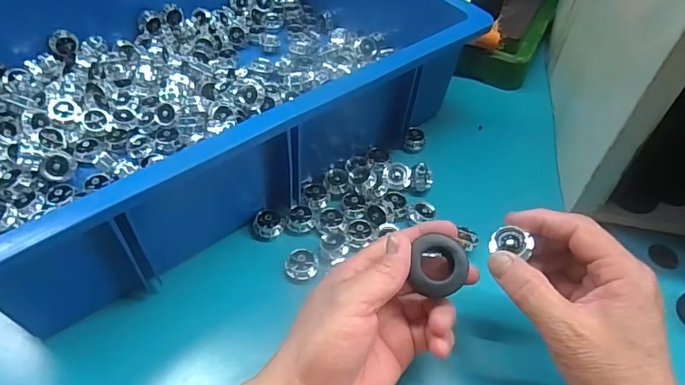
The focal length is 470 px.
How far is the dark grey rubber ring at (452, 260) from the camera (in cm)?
28.7
